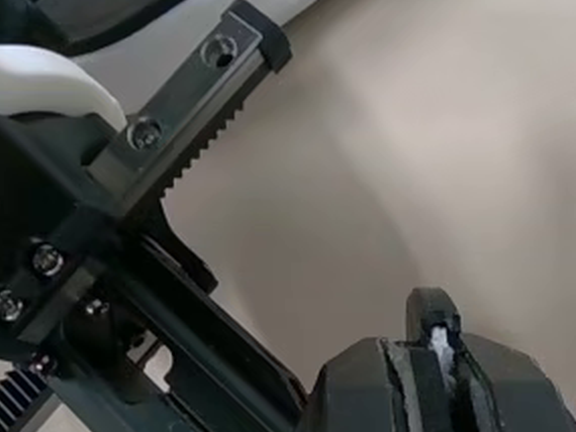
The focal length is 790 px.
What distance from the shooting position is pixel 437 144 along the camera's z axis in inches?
8.21

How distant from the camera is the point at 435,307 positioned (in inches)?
4.17

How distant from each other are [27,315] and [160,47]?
0.123 m

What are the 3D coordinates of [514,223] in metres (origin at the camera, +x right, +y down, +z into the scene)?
(0.055, 0.002, 0.188)

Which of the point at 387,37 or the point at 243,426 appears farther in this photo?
the point at 387,37

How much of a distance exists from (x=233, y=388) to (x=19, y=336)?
0.036 metres

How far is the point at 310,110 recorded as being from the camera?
233 mm

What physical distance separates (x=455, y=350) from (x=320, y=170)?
13.6 cm

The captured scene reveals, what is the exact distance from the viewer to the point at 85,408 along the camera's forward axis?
0.455ft

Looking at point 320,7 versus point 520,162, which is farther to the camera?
point 320,7

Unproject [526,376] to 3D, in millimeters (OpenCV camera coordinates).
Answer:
(24, 16, 77)

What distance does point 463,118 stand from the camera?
0.210 metres

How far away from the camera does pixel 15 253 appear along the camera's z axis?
130mm

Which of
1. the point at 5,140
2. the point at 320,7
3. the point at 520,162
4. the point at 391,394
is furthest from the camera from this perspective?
the point at 320,7

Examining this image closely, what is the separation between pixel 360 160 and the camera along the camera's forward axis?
0.216 meters

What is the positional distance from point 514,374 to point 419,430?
14 millimetres

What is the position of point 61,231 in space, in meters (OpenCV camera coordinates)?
(-0.036, 0.003, 0.131)

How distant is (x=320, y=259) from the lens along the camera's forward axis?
20.5cm

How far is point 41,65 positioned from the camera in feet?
0.497

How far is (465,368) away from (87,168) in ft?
0.271

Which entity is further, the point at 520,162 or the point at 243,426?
the point at 520,162

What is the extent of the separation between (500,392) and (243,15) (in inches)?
3.60

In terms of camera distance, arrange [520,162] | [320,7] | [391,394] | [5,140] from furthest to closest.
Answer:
[320,7], [520,162], [5,140], [391,394]
